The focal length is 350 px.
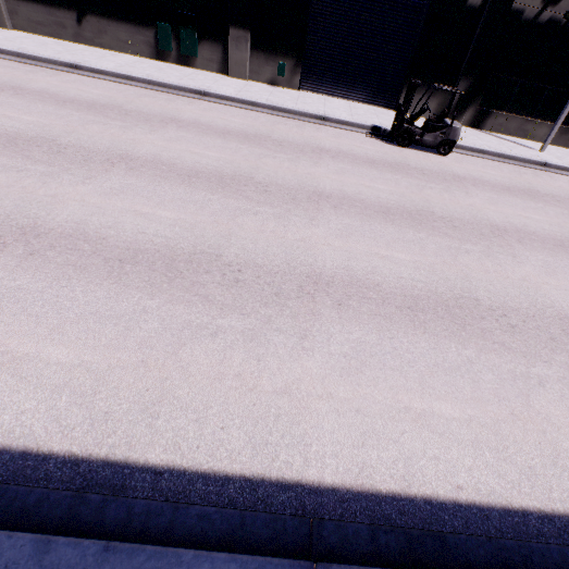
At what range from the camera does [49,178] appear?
7.84 m

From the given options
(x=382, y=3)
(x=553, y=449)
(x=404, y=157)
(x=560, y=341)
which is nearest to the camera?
(x=553, y=449)

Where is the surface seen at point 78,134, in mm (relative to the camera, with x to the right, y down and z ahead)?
(-5458, -3989, 9970)

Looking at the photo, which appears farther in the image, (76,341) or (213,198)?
(213,198)

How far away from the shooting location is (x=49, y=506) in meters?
3.10

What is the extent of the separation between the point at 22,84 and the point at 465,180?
15355mm

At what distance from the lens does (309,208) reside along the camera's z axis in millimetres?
8570

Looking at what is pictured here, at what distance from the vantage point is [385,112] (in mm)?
17486

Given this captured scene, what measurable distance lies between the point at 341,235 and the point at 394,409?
14.2ft

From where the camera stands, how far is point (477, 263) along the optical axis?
7646 mm

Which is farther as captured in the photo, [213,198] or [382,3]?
[382,3]

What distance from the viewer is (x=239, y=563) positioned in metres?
2.73

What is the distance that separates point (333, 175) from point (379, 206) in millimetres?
1976

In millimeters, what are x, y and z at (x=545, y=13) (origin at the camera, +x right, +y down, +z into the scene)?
(11398, -11739, 15078)

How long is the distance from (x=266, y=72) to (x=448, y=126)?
938cm

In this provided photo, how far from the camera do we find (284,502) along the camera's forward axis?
3375 millimetres

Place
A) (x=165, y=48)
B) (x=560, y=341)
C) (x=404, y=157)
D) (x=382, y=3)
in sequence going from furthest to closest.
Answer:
(x=165, y=48) > (x=382, y=3) > (x=404, y=157) > (x=560, y=341)

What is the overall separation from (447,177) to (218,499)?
1224cm

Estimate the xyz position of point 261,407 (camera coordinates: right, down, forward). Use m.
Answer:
(-0.26, 1.50, 4.18)

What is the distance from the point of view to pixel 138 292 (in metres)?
5.48

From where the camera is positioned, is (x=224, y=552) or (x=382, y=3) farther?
(x=382, y=3)

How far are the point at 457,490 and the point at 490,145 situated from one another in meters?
16.7

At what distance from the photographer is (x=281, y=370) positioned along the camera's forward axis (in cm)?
465
